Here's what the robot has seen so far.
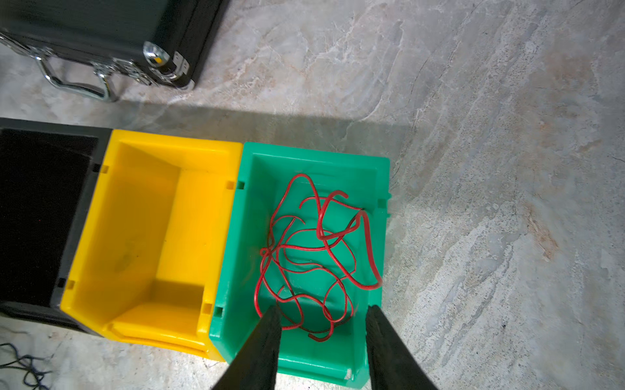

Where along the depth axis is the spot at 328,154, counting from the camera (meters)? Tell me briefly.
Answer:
Approximately 0.175 m.
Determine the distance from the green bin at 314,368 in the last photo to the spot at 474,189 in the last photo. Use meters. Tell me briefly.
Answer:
Roughly 0.229 m.
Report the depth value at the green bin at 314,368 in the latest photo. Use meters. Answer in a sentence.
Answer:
The green bin at 314,368 in the latest photo sits about 0.183 m away.
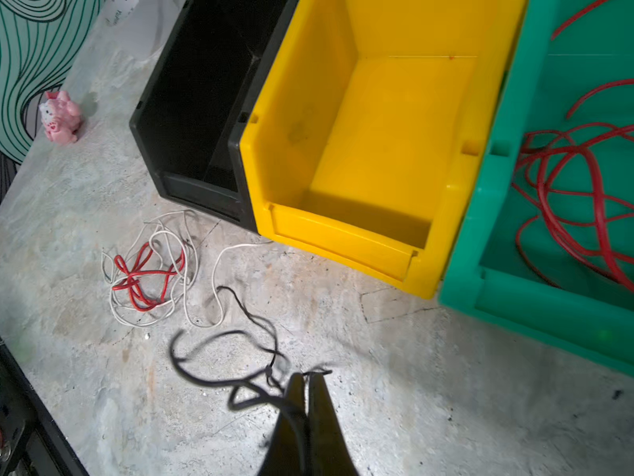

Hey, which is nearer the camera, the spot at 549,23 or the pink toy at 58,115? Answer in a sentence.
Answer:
The spot at 549,23 is closer.
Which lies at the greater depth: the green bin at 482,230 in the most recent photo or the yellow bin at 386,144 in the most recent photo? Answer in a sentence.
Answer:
The yellow bin is deeper.
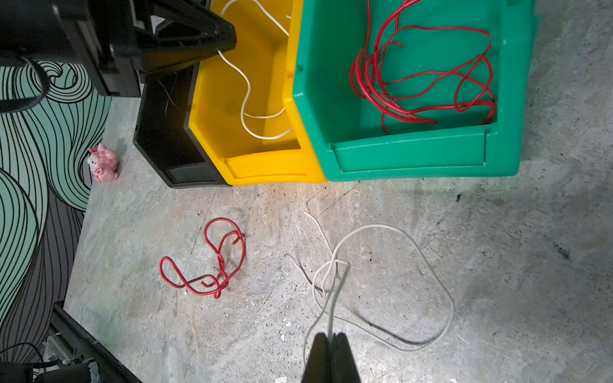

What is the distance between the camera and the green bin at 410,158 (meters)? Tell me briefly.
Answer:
Estimated at 0.155 m.
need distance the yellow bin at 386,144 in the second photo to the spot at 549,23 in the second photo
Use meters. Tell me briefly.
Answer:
approx 0.104 m
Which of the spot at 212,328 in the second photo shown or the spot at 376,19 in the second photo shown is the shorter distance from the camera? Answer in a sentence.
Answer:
That would be the spot at 376,19 in the second photo shown.
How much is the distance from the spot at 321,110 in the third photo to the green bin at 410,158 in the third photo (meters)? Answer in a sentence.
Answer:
It comes to 0.064 m.
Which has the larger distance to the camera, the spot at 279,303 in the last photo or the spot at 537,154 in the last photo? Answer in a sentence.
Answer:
I think the spot at 279,303 in the last photo.
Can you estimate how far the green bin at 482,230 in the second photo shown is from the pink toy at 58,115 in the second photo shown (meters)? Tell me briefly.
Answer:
Looks like 0.525 m.
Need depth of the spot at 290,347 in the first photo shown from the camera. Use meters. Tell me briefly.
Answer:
About 0.193 m.
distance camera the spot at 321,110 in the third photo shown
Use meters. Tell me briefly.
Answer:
Estimated at 0.172 m.
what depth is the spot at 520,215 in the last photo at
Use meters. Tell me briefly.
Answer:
About 0.145 m from the camera.
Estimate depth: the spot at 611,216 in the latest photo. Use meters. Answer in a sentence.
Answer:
That's 0.121 m.
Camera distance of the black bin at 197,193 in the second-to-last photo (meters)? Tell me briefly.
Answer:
Around 0.216 m.
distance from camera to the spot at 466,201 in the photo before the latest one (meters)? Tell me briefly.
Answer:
Depth: 0.109 m.
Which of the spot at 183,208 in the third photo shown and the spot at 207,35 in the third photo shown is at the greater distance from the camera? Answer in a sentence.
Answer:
It would be the spot at 183,208 in the third photo shown.
